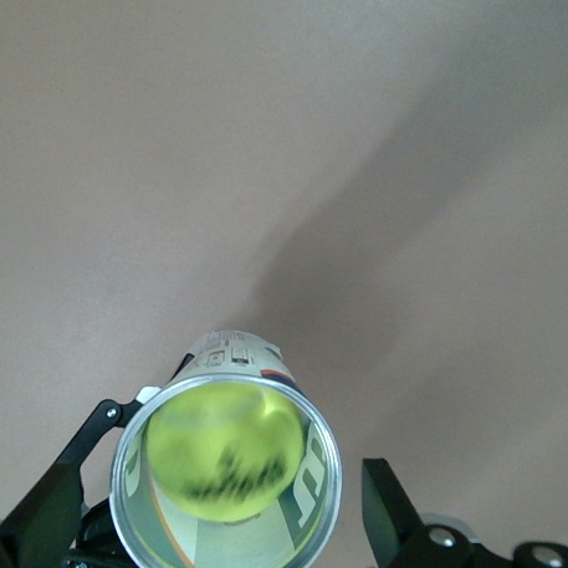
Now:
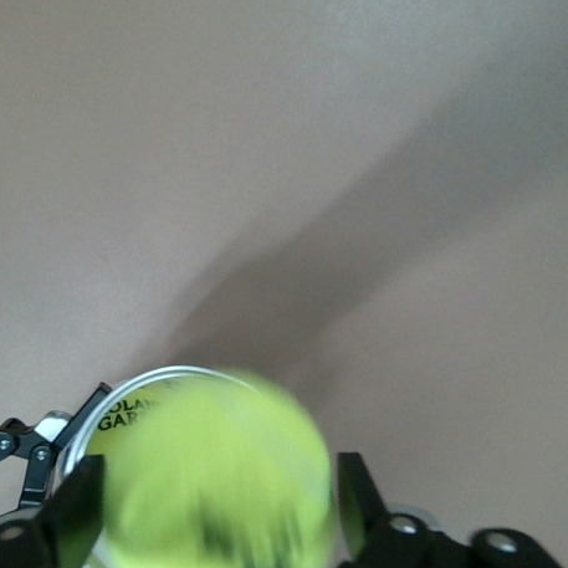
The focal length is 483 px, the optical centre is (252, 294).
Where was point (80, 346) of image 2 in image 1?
[154, 310]
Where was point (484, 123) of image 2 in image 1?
[516, 59]
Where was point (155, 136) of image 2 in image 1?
[213, 104]
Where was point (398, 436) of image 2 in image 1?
[457, 361]
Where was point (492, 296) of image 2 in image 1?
[535, 219]
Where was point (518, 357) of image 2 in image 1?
[563, 273]
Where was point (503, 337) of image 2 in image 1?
[548, 256]
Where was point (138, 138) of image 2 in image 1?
[197, 108]
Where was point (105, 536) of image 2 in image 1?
moved
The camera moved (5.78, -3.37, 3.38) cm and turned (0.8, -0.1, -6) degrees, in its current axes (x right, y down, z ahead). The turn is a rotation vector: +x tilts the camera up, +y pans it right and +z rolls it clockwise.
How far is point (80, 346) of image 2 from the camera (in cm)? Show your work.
Same point in image 1: (154, 310)
Lens distortion: small
Corrected for the turn = (154, 310) rotated by (-0.8, 0.1, 6) degrees = (153, 306)
Disparity in x = 153 - 80 = 73 px
Pixels from centre = 153 - 252 = -99 px
Depth = (focal length * move right - pixels from centre * move ahead) / disparity = (483 * 5.78 - (-99) * 3.38) / 73 = (2791.74 - (-334.62)) / 73 = 3126.36 / 73 = 42.8 cm
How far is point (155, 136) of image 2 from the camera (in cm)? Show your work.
Same point in image 1: (213, 104)
Lens distortion: small
Corrected for the turn = (213, 104) rotated by (-0.8, 0.1, 6) degrees = (234, 109)
Disparity in x = 234 - 155 = 79 px
Pixels from centre = 234 - 252 = -18 px
Depth = (focal length * move right - pixels from centre * move ahead) / disparity = (483 * 5.78 - (-18) * 3.38) / 79 = (2791.74 - (-60.84)) / 79 = 2852.58 / 79 = 36.1 cm
